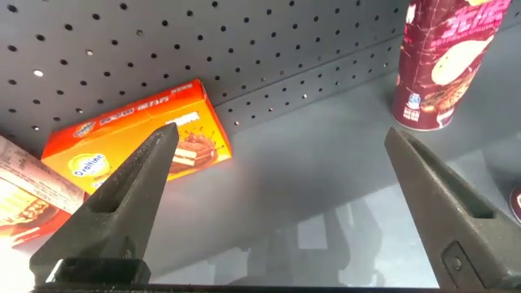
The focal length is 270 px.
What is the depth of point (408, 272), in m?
0.211
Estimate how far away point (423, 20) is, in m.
0.220
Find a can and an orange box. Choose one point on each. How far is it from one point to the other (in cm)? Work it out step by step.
Can: pixel (427, 100), depth ≈ 27.8 cm
Orange box: pixel (89, 147), depth ≈ 26.1 cm
Gap across the image ≈ 34.4 cm
Depth gap = 27.8 - 26.1 = 1.7 cm
Straight-line distance = sqrt(gap across the image^2 + depth gap^2) = sqrt(34.4^2 + 1.7^2) = 34.4 cm
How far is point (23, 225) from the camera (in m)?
0.294
